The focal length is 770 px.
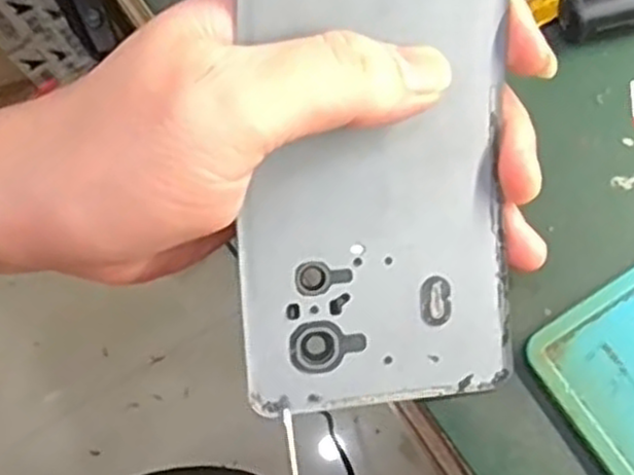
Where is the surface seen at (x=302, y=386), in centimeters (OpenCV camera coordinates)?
(-0.3, 4.0, 21.1)

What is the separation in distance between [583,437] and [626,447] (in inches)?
0.48

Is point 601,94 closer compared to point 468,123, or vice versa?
point 468,123

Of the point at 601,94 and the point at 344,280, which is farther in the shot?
the point at 601,94

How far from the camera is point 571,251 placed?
228 mm

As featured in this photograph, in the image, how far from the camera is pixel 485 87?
0.681 feet

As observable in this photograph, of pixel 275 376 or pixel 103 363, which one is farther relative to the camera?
pixel 103 363

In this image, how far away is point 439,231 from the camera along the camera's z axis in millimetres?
212

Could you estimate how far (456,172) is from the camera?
8.29 inches

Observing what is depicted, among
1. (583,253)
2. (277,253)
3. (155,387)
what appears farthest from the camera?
(155,387)

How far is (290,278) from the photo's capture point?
0.675 feet

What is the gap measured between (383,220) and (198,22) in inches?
2.70

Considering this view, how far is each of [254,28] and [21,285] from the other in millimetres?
1035

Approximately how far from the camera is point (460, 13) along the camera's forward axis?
0.20 meters

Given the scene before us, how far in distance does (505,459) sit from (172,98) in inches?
5.04

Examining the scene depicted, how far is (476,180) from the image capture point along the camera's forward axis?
21.2cm

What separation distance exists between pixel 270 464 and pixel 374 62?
891 millimetres

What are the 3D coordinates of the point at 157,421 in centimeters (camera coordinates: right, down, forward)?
(-20.1, 23.9, 104.0)

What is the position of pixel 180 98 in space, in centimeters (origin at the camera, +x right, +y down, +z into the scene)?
(-2.7, -2.8, 16.5)

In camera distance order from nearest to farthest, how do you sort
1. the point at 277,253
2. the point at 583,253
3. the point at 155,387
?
the point at 277,253
the point at 583,253
the point at 155,387

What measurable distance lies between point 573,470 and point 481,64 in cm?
11.4

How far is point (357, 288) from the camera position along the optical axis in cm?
20.9

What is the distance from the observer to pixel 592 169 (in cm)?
23.8
